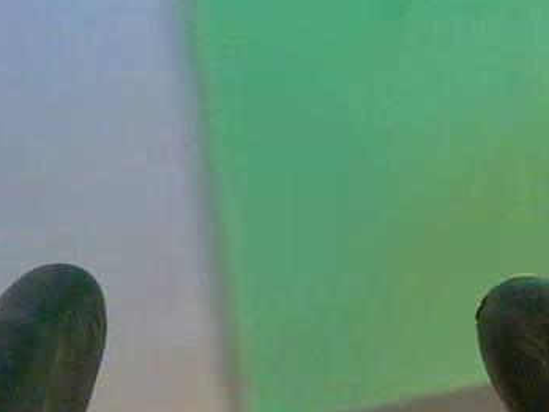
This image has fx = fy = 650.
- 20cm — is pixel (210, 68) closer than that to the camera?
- no
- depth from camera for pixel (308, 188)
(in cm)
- 30.7cm
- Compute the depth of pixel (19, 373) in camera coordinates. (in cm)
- 6.8cm
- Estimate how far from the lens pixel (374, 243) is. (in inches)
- 12.7in
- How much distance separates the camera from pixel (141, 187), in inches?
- 11.9in
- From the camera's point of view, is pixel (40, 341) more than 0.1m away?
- no
